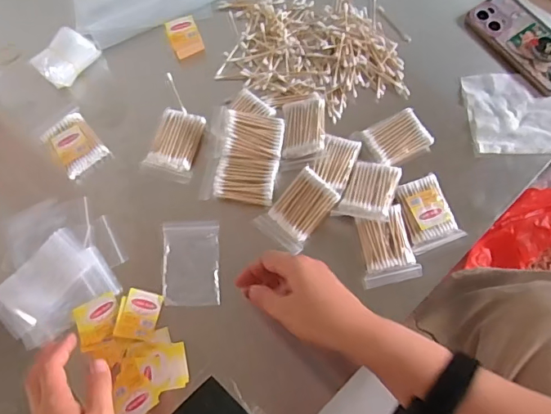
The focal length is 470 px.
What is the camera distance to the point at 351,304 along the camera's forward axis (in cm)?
38.8

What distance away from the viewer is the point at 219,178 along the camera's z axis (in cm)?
57.9

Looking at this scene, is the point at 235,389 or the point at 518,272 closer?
the point at 235,389

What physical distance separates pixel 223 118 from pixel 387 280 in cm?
27.6

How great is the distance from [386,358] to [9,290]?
1.430ft

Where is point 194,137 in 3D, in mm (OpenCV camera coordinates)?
(-103, -88, 598)

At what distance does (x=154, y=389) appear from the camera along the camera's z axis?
0.515m

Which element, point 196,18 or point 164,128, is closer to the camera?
point 164,128

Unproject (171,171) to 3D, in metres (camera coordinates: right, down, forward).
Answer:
(-0.131, -0.045, 0.596)

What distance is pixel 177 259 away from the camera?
21.90 inches

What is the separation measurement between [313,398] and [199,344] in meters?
0.137

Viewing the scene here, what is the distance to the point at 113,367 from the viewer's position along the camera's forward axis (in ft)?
1.730

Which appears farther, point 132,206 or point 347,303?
point 132,206

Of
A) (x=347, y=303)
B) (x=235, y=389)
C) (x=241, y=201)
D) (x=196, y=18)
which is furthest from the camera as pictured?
(x=196, y=18)

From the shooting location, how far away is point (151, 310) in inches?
21.23

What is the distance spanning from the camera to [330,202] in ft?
1.798

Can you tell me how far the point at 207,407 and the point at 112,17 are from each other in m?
0.525

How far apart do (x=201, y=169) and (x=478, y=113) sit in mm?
362

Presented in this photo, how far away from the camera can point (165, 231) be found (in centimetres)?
56.8

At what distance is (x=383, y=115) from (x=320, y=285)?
30.5 cm

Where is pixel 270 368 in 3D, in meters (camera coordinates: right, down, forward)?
(-0.006, 0.179, 0.524)

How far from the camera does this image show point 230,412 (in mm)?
509

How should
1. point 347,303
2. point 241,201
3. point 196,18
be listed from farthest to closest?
point 196,18 > point 241,201 > point 347,303
